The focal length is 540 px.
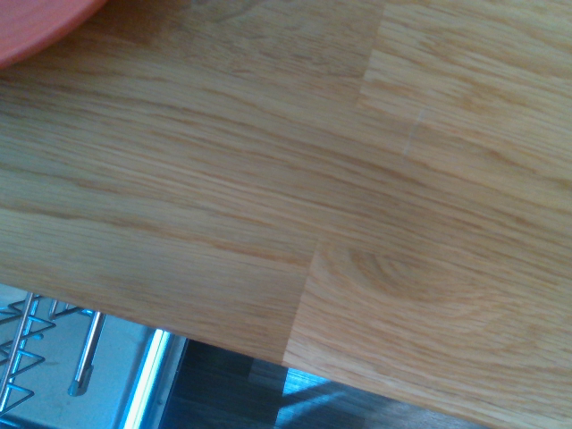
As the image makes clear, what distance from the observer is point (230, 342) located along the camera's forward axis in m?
0.255

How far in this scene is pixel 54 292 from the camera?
0.251 meters

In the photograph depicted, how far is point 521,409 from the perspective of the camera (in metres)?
0.257

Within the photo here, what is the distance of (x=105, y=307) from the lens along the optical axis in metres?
0.251

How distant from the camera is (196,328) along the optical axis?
0.253 metres

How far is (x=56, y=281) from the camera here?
25.0cm

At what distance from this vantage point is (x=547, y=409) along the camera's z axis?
0.845 feet
